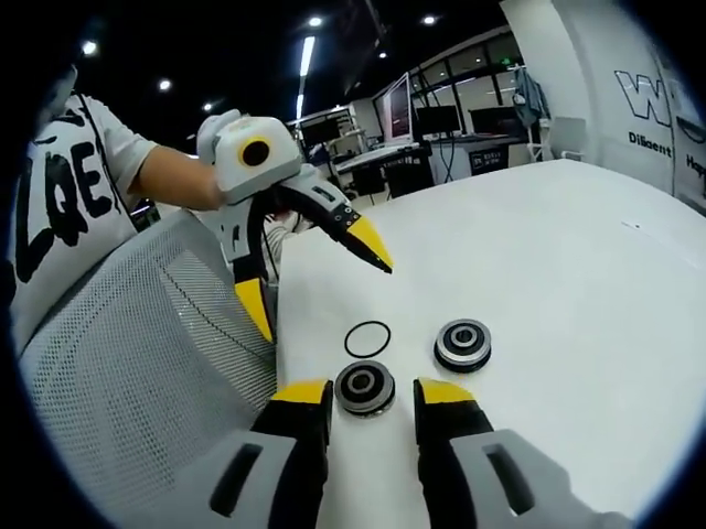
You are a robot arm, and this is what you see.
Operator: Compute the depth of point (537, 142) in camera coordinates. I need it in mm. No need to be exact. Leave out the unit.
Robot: 1580
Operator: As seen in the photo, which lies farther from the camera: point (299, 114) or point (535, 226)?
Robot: point (299, 114)
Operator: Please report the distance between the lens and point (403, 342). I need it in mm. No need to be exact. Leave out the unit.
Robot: 194
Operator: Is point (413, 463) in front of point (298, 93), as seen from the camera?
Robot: yes
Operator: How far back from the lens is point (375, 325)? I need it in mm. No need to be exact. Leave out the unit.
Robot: 220
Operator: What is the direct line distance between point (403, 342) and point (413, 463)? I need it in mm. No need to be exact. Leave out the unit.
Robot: 106
